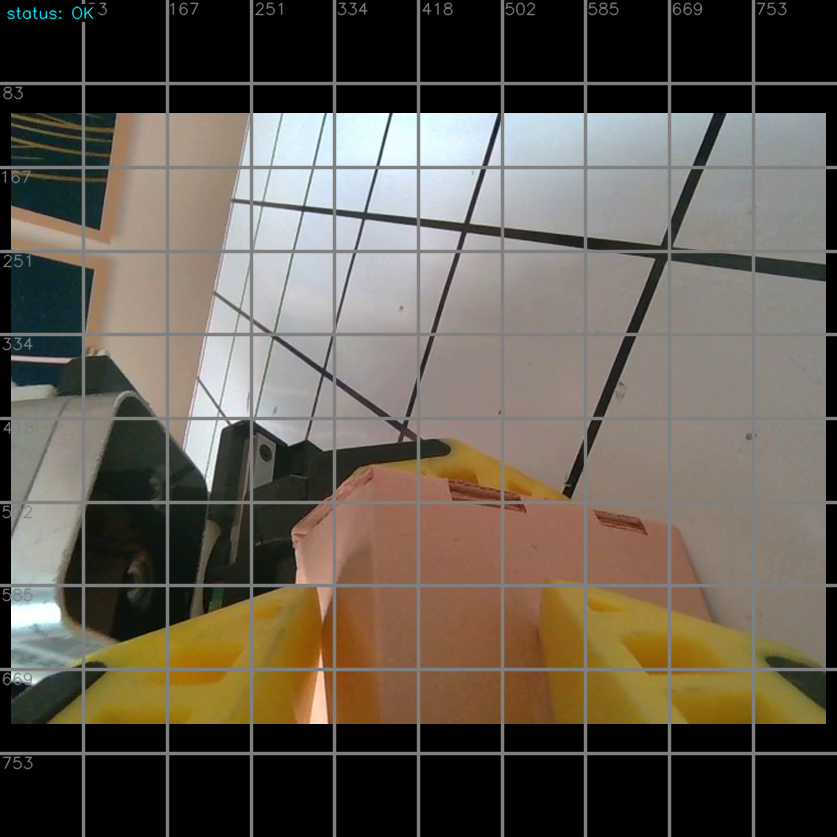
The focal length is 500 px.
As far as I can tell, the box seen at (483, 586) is 9.1 cm from the camera.
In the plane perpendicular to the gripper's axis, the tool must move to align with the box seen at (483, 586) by 1.0 cm right and 0.5 cm up.
